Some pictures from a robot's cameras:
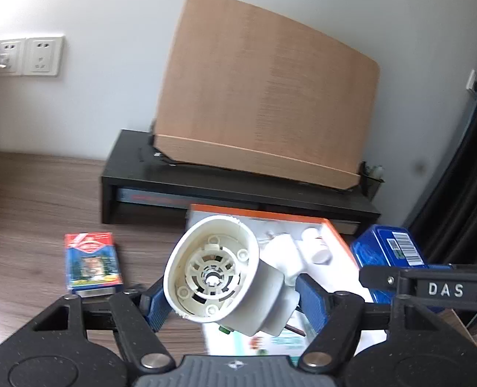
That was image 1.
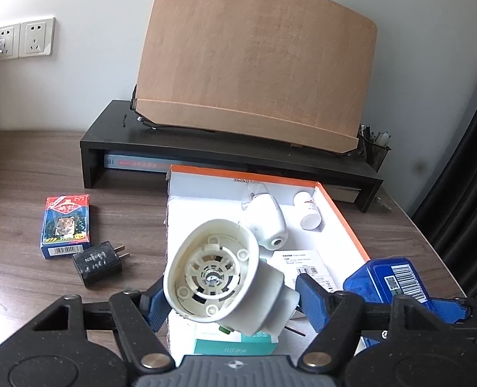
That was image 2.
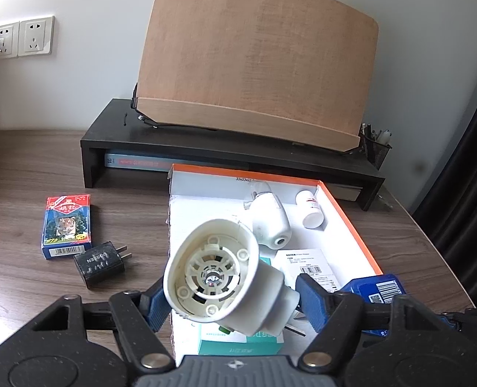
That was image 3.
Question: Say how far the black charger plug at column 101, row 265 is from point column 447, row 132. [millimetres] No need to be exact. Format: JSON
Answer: {"answer_mm": 955}

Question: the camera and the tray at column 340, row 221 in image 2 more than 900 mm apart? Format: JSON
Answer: {"answer": false}

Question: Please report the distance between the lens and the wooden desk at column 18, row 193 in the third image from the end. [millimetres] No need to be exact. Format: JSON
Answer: {"answer_mm": 344}

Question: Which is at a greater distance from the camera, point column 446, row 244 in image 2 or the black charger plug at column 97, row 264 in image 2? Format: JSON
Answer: {"answer": "point column 446, row 244 in image 2"}

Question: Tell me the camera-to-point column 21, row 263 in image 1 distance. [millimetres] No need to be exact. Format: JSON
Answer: {"answer_mm": 245}

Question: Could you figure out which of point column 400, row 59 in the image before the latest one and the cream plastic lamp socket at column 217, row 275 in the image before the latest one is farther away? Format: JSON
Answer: {"answer": "point column 400, row 59 in the image before the latest one"}

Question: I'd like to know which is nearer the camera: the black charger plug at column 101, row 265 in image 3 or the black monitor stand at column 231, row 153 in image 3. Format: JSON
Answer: {"answer": "black charger plug"}

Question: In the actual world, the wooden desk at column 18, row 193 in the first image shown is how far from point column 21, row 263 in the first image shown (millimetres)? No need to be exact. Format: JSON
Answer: {"answer_mm": 163}

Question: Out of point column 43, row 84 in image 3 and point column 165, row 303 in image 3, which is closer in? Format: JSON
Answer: {"answer": "point column 165, row 303 in image 3"}

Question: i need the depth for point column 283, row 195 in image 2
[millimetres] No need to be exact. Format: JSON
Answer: {"answer_mm": 419}

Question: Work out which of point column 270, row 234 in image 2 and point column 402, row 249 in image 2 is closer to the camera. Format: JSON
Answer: {"answer": "point column 270, row 234 in image 2"}

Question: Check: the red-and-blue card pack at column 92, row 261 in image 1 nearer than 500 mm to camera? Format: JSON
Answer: {"answer": true}

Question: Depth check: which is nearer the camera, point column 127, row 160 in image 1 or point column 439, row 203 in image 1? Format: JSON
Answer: {"answer": "point column 127, row 160 in image 1"}

